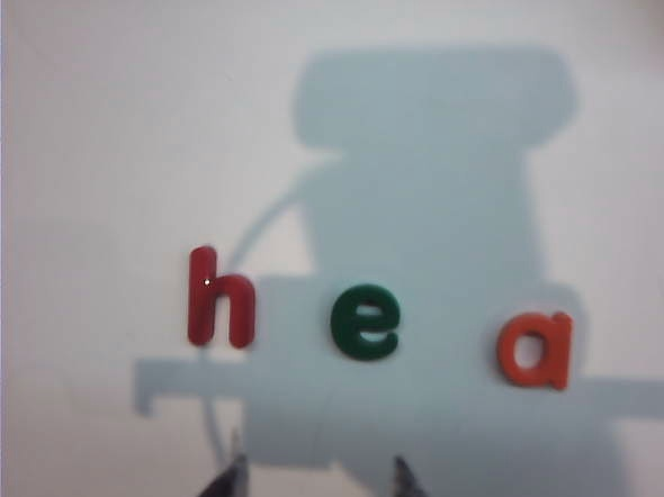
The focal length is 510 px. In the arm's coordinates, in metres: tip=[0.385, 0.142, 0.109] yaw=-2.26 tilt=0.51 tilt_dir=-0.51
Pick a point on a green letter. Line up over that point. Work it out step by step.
Green letter: pixel (349, 323)
Spot straight below the gripper: (364, 372)
Gap right in the image ~ -0.004 m
Gap up in the image ~ 0.017 m
Image right, in the arm's axes = (cos(yaw), sin(yaw)) = (cos(-2.26), sin(-2.26)) = (-0.636, -0.772)
Image up, in the arm's axes = (-sin(yaw), cos(yaw)) = (0.772, -0.636)
Move = gap right * image right + gap up * image up = -0.004 * (-0.636, -0.772) + 0.017 * (0.772, -0.636) = (0.016, -0.008) m
Goal = tip + move = (0.385, 0.142) + (0.016, -0.008) = (0.401, 0.134) m
Distance to move = sqrt(0.016**2 + (-0.008)**2) = 0.018 m
Lined up before moving (within 0.02 m)? 0.018 < 0.02, so yes
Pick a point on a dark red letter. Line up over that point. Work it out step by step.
Dark red letter: pixel (206, 287)
Spot straight below the gripper: (364, 372)
Gap right in the image ~ -0.050 m
Gap up in the image ~ 0.028 m
Image right, in the arm's axes = (cos(yaw), sin(yaw)) = (cos(-2.26), sin(-2.26)) = (-0.636, -0.772)
Image up, in the arm's axes = (-sin(yaw), cos(yaw)) = (0.772, -0.636)
Move = gap right * image right + gap up * image up = -0.050 * (-0.636, -0.772) + 0.028 * (0.772, -0.636) = (0.053, 0.021) m
Goal = tip + move = (0.385, 0.142) + (0.053, 0.021) = (0.438, 0.163) m
Distance to move = sqrt(0.053**2 + 0.021**2) = 0.057 m
Lined up before moving (within 0.02 m)? 0.057 >= 0.02, so no
